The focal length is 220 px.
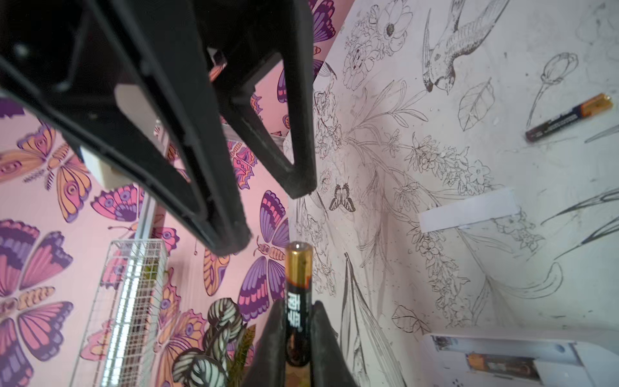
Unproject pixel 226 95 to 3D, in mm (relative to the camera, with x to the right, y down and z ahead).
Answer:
(-38, -46, 114)

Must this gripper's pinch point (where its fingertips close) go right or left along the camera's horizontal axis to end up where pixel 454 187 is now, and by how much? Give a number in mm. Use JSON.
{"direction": "right", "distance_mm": 173}

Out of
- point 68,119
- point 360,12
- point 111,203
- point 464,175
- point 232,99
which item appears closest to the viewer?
point 68,119

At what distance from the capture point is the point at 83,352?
44.5cm

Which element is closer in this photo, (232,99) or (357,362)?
(232,99)

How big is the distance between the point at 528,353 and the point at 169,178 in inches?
9.32

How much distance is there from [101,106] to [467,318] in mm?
312

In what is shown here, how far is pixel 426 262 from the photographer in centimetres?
26.3

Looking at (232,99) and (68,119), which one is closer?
(68,119)

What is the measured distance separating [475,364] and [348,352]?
0.251m

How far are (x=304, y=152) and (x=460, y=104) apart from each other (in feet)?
0.792

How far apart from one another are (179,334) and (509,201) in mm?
654

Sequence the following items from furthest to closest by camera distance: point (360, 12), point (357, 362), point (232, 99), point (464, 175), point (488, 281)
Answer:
point (360, 12), point (357, 362), point (464, 175), point (488, 281), point (232, 99)

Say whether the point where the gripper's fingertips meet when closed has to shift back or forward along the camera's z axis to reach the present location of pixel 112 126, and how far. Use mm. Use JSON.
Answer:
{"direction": "back", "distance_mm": 29}

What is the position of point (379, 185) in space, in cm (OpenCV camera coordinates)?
(12.9, -0.6, 34.7)

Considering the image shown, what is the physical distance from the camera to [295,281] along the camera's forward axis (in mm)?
75

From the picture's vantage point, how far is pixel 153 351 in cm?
47.6

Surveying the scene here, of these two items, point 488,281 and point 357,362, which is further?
point 357,362

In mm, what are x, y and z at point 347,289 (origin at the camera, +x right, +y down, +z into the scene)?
(89, 170, 397)

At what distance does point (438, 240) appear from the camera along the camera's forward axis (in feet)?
0.827

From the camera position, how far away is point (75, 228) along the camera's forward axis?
0.535 m

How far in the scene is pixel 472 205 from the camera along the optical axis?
0.724 feet

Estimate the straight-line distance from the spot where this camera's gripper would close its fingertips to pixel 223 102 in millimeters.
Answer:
104

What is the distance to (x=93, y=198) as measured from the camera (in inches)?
22.53

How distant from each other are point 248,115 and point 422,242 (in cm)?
25.7

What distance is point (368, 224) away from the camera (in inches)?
14.24

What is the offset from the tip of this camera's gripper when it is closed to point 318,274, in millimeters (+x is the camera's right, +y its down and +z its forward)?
(45, 131, 403)
